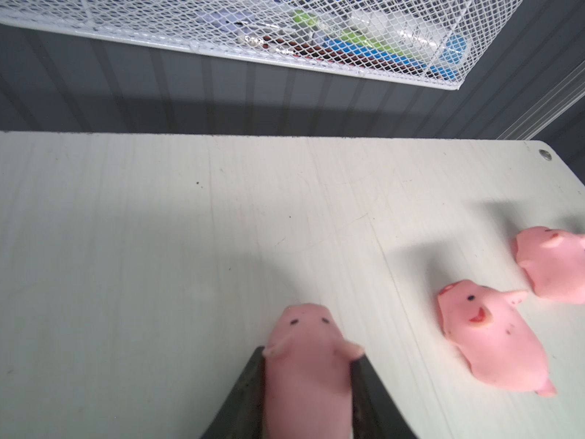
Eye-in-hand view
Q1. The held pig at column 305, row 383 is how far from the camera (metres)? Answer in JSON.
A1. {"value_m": 0.078}

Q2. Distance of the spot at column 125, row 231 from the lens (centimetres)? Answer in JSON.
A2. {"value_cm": 11.6}

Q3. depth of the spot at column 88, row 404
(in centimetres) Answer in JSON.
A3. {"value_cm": 8.7}

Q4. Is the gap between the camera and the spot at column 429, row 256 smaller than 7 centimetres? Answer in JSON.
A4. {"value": false}

